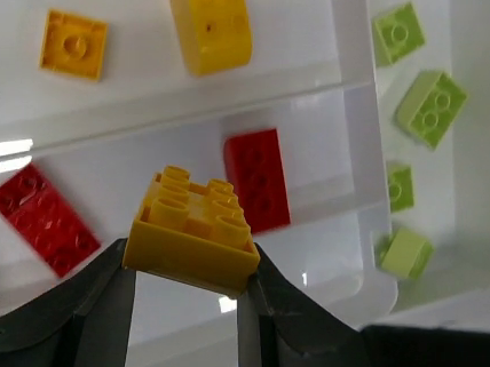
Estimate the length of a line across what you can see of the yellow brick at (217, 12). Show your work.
Actual size ≈ 4.2 cm
Edges: (175, 21), (245, 7)
Size in pixels = √((245 − 175)² + (21 − 7)²) = 71 px
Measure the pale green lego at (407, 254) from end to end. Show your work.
Actual size ≈ 3.8 cm
Edges: (382, 242), (426, 264)
Size in pixels = √((426 − 382)² + (264 − 242)²) = 49 px
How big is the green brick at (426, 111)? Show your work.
Actual size ≈ 5.2 cm
Edges: (411, 135), (450, 76)
Size in pixels = √((450 − 411)² + (135 − 76)²) = 71 px
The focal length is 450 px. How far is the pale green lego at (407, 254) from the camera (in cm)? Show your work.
Distance from the camera = focal length × actual size ÷ size in pixels = 450 × 3.8 ÷ 49 = 34.9 cm
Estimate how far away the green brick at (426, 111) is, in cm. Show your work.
Distance from the camera = focal length × actual size ÷ size in pixels = 450 × 5.2 ÷ 71 = 33.0 cm
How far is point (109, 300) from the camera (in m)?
0.104
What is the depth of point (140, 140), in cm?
28.1
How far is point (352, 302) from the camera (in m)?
0.337
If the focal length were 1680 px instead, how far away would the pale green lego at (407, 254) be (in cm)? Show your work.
Distance from the camera = focal length × actual size ÷ size in pixels = 1680 × 3.8 ÷ 49 = 130.3 cm
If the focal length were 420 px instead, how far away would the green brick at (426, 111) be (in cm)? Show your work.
Distance from the camera = focal length × actual size ÷ size in pixels = 420 × 5.2 ÷ 71 = 30.8 cm
